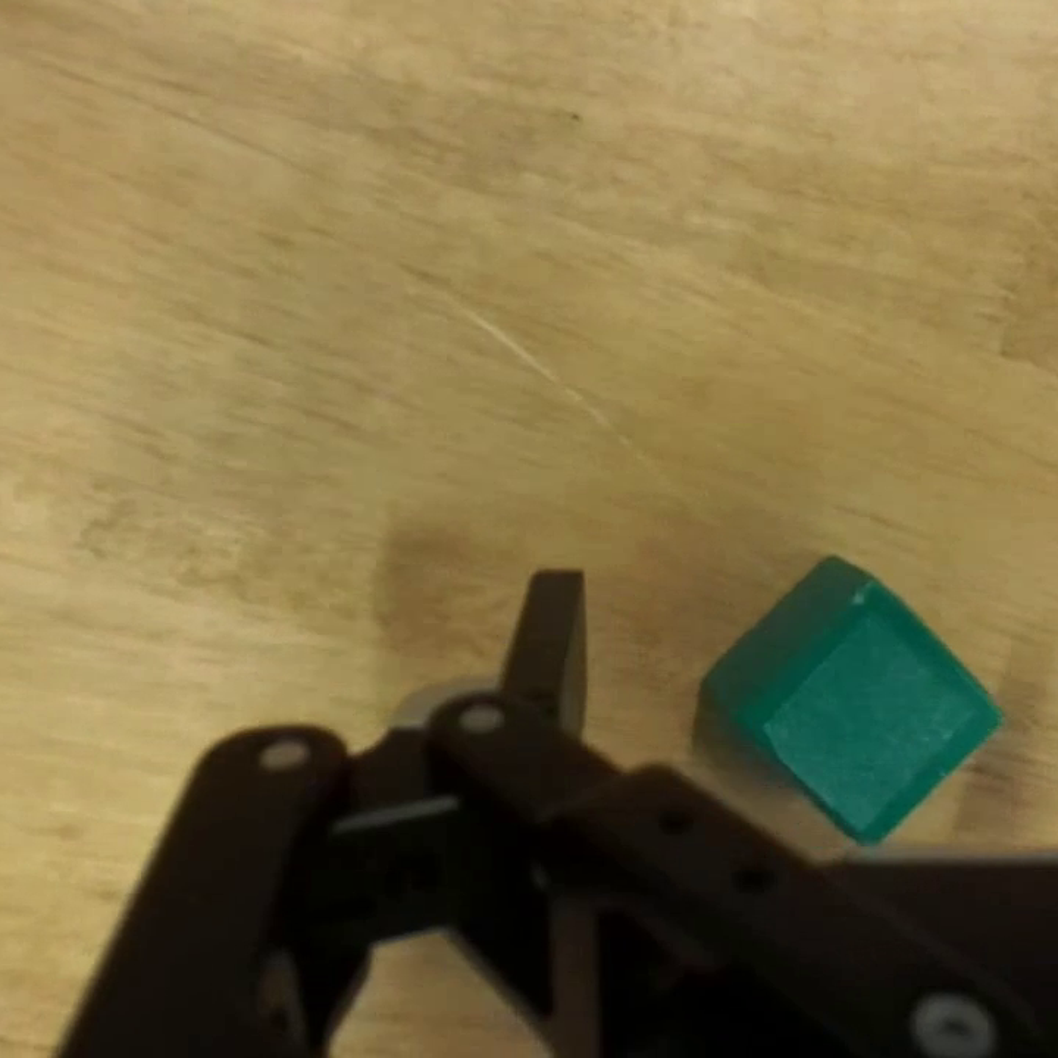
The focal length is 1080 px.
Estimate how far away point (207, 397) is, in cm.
17.1
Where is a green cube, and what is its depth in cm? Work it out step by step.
Location: (867, 707)
Edges: (758, 620), (930, 792)
Size in the image = √((930 - 758)² + (792 - 620)²) = 243 px
Real size ≈ 4.0 cm
Depth = focal length · real size / size in the image = 1080 · 4.0 / 243 = 17.8 cm
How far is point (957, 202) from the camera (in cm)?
19.0
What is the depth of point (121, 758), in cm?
17.5
